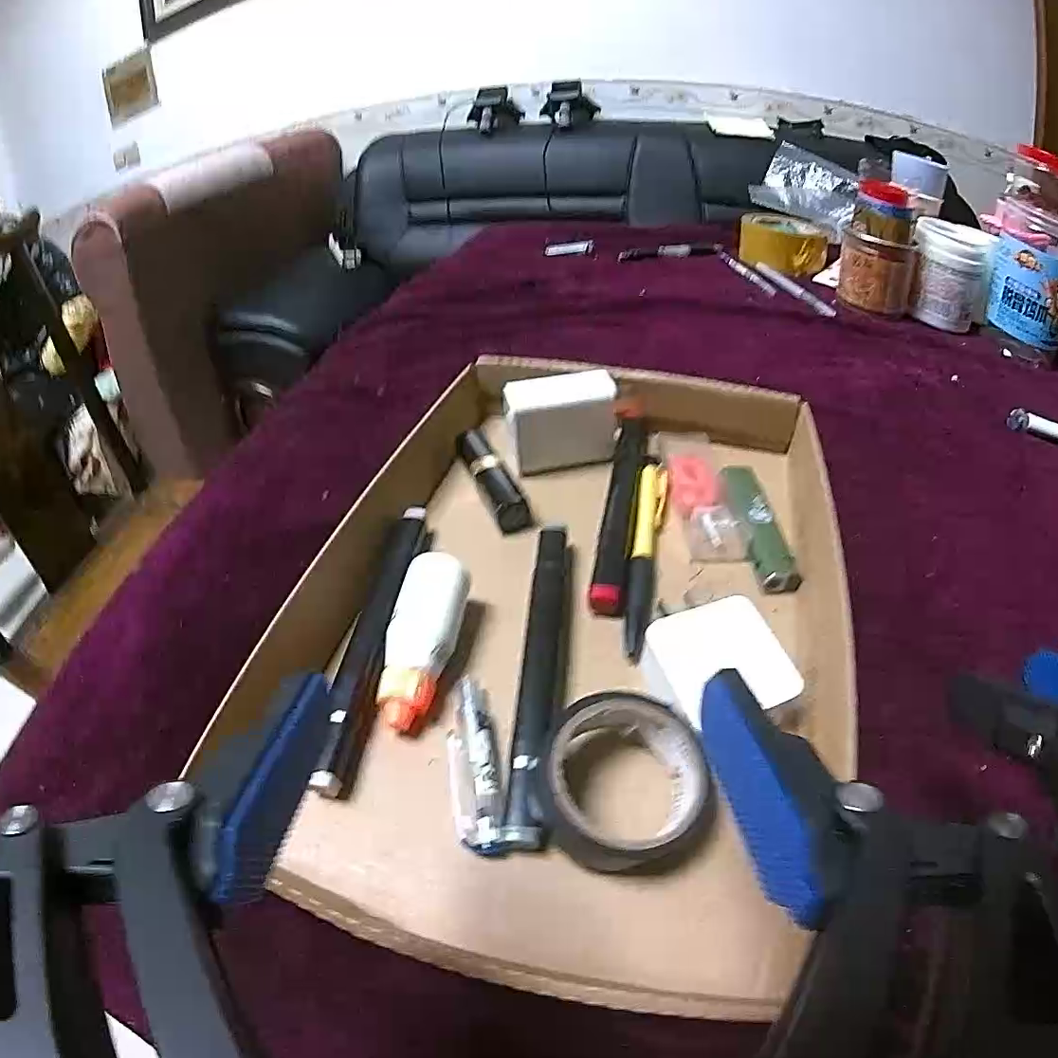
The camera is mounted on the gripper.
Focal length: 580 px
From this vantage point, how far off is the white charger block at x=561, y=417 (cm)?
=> Depth: 29.2 cm.
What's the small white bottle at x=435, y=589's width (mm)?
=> Somewhere near 26 mm.
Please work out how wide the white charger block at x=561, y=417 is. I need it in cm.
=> Best guess: 5.5 cm.
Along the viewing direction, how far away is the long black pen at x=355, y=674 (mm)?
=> The camera is 213 mm from the long black pen at x=355, y=674.
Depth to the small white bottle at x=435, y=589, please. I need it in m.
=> 0.224 m.
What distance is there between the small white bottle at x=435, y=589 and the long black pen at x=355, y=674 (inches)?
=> roughly 1.8 in
